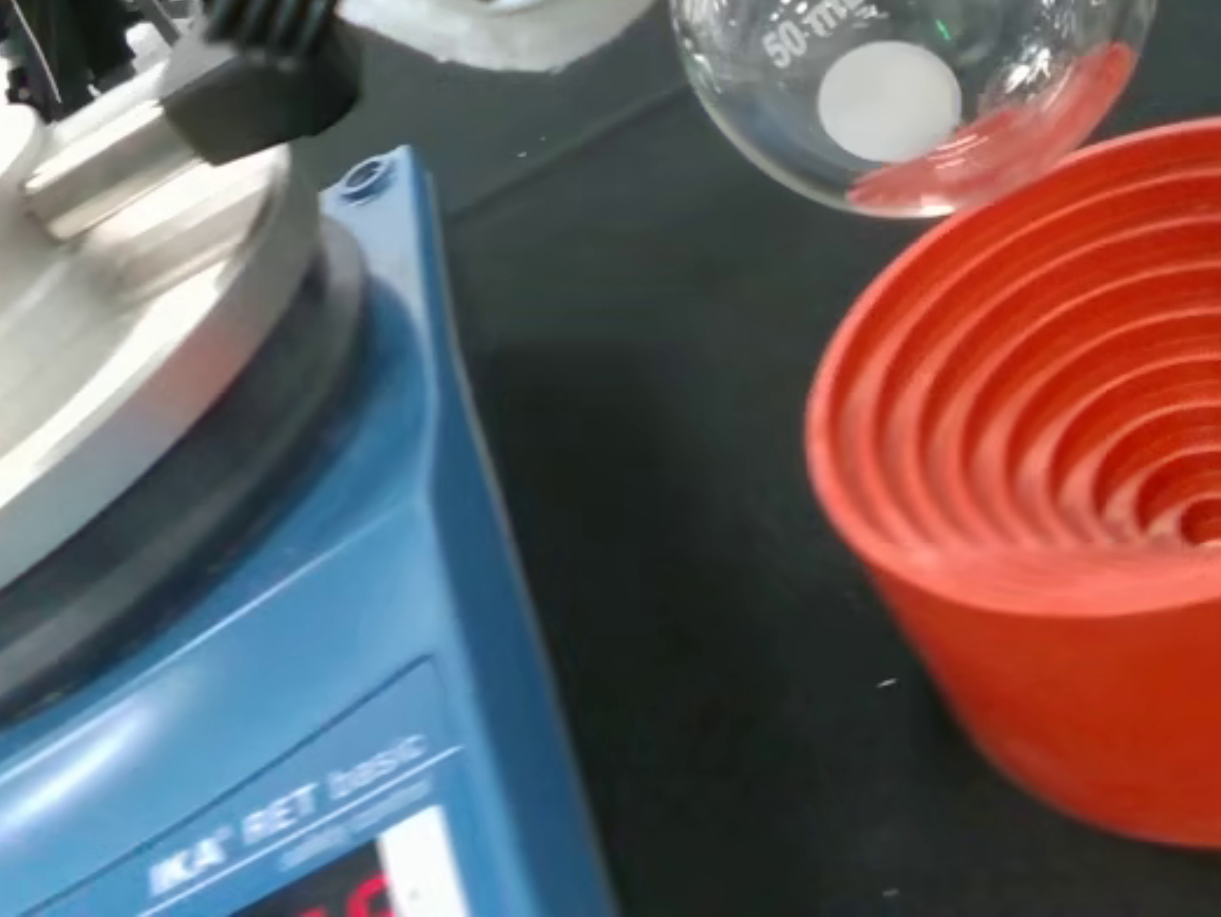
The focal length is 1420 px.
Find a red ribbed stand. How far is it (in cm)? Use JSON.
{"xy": [1137, 473], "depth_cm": 22.4}
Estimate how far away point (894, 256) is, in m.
0.321
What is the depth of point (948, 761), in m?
0.217
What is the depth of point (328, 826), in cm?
18.5
